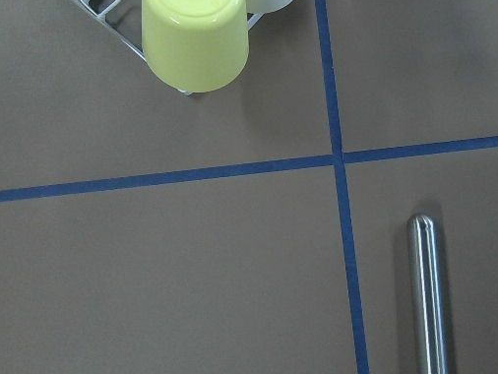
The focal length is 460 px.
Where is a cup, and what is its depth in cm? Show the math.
Location: (194, 29)
Edges: (142, 17), (246, 17)
Apparent size = 246 - 142 = 104 px
Real size ~ 6.2 cm
Depth = focal length * real size / apparent size = 460 * 6.2 / 104 = 27.4 cm
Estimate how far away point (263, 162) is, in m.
0.41
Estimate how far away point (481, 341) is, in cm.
39.5
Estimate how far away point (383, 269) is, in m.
0.40
